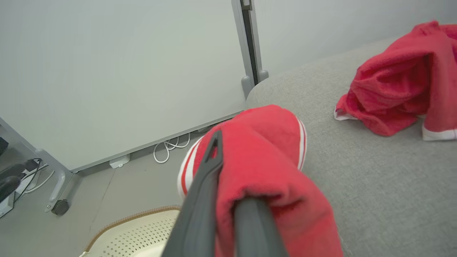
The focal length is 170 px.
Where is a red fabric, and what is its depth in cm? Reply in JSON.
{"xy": [403, 86], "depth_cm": 17.5}
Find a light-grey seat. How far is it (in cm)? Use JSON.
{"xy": [383, 177], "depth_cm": 18.0}
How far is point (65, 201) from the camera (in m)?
0.732
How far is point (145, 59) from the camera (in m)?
0.613
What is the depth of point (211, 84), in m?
0.721
